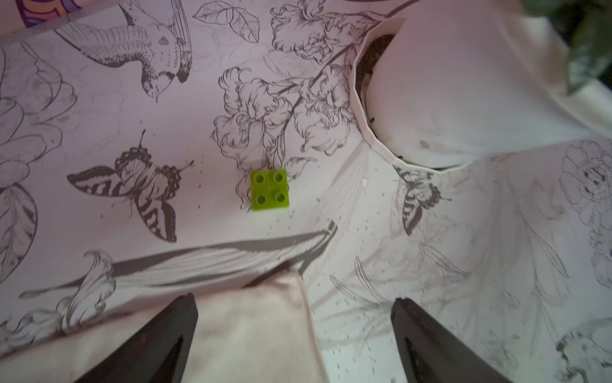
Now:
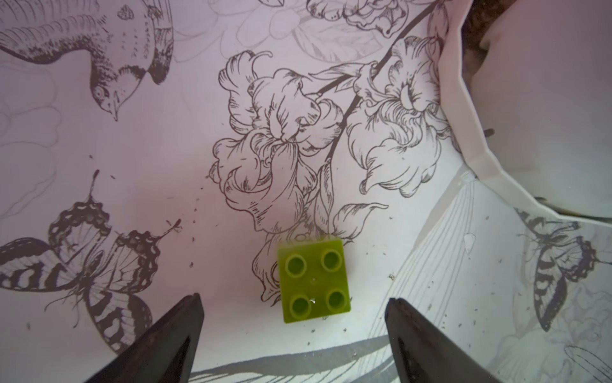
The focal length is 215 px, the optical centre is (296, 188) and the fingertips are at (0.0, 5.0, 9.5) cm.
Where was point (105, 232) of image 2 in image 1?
[148, 165]
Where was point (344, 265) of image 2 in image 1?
[286, 182]
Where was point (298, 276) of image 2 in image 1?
[260, 184]
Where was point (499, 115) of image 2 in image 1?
[376, 110]
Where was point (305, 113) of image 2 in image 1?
[269, 104]
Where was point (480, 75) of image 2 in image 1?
[369, 87]
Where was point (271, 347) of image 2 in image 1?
[245, 234]
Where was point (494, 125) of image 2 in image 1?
[374, 115]
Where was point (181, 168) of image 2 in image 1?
[194, 131]
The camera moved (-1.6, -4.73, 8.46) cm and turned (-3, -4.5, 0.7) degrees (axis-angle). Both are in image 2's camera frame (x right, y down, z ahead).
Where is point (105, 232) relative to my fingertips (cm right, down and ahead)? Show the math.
In image 1: (148, 165)
Lens distortion: small
Without the rotation = (148, 165) rotated by (3, 4.5, -0.7) degrees = (170, 157)
Disparity in y = 157 − 232 = -75 px
Pixels from centre = 157 − 188 = -31 px
Depth = (focal length × move down − pixels from centre × move ahead) ÷ disparity = (215 × (-4.73) − (-31) × 8.46) ÷ (-75) = (-1016.95 − (-262.26)) ÷ (-75) = -754.69 ÷ (-75) = 10.1 cm
Right of the camera = (x − centre x) × depth ÷ focal length = (105 − 296) × 10.1 ÷ 215 = -9.0 cm
Down from the camera = (y − centre y) × depth ÷ focal length = (232 − 188) × 10.1 ÷ 215 = 2.1 cm
Offset = (right, down, depth) − fingertips = (-9.0, 2.1, 10.1) − (0.0, 5.0, 9.5) = (-9.0, -2.9, 0.6) cm
Between the fingers? no
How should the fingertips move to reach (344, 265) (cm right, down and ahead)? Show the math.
In image 1: (286, 182)
Lens distortion: small
Without the rotation = (286, 182) rotated by (3, 4.5, -0.7) degrees = (303, 171)
Disparity in y = 171 − 265 = -94 px
Pixels from centre = 171 − 188 = -17 px
Depth = (focal length × move down − pixels from centre × move ahead) ÷ disparity = (215 × (-4.73) − (-17) × 8.46) ÷ (-94) = (-1016.95 − (-143.82)) ÷ (-94) = -873.13 ÷ (-94) = 9.3 cm
Right of the camera ≈ 2.1 cm
Down from the camera ≈ 3.1 cm
Offset = (right, down, depth) − fingertips = (2.1, 3.1, 9.3) − (0.0, 5.0, 9.5) = (2.1, -1.9, -0.2) cm
Between the fingers? maybe
